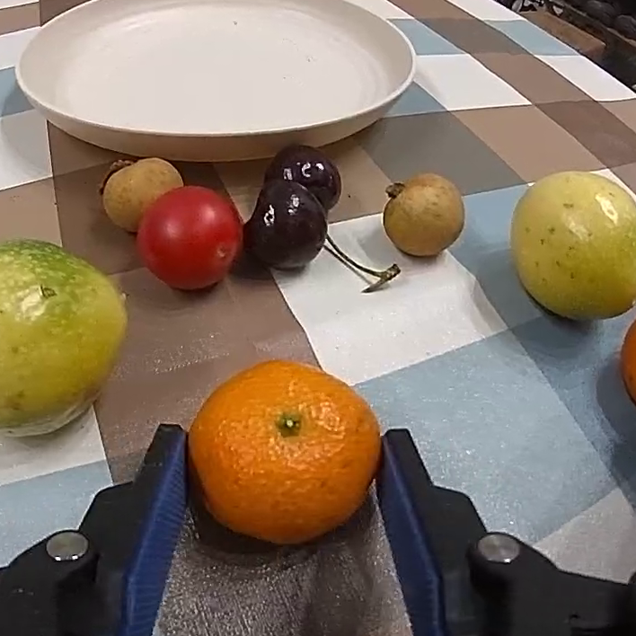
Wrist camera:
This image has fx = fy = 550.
To place the large yellow-green fruit at (21, 348) at the red tomato at (189, 235), the robot would have to move it horizontally to the right in the image.
Pushing the red tomato at (189, 235) to the large yellow-green fruit at (21, 348) moves it, in depth from the camera, closer
Compared with the cream plate at (216, 67), the large yellow-green fruit at (21, 348) sits to the left in the photo.
In image terms, the vertical direction the large yellow-green fruit at (21, 348) must move to reach the red tomato at (189, 235) is up.
Considering only the image's vertical axis, the way the red tomato at (189, 235) lies from the cream plate at (216, 67) is down.
